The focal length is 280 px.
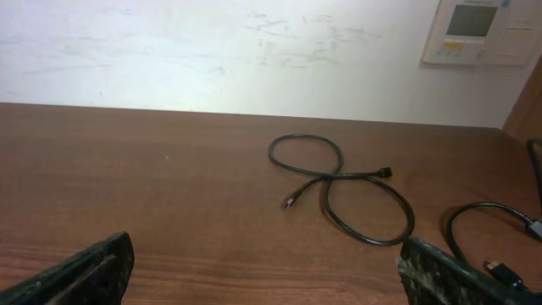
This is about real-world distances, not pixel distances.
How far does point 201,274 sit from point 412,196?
0.314 meters

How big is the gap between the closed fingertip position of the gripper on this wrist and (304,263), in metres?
0.219

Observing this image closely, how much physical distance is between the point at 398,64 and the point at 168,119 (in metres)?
0.498

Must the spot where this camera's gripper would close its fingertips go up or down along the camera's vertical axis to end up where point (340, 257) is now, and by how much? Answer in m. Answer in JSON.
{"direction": "down", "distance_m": 0.082}

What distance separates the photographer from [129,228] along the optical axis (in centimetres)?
32.0

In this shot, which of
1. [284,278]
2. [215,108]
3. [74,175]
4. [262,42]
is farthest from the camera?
[215,108]

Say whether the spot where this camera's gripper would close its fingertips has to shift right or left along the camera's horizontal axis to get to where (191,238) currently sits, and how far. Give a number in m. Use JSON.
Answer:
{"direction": "left", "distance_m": 0.088}

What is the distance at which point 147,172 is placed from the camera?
1.369 ft

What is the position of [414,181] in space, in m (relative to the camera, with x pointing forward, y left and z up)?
(0.435, -0.232, -0.048)

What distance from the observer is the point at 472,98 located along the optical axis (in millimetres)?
607

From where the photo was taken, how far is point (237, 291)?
0.858ft

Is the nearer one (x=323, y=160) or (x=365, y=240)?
(x=365, y=240)

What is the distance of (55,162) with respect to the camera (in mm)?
425

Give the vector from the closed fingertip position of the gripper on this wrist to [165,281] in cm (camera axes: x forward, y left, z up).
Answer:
(17.0, 10.0, -9.2)

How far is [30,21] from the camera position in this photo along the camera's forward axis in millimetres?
529

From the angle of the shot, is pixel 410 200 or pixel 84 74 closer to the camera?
pixel 410 200

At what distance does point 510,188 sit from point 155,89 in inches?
26.82

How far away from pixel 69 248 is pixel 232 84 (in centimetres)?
41.3

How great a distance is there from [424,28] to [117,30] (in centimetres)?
60.5

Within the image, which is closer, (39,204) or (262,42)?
(39,204)

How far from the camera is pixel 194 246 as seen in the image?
0.304m

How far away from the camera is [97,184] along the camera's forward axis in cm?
38.6

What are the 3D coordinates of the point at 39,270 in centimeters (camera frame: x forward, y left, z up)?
(26.7, 22.5, -11.7)

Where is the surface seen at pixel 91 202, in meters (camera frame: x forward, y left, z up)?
(0.355, 0.230, -0.066)

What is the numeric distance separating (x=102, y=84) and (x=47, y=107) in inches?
5.51

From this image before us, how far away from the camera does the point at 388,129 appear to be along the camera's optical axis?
1.982ft

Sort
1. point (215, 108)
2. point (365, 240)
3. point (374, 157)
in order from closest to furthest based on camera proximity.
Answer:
point (365, 240) < point (374, 157) < point (215, 108)
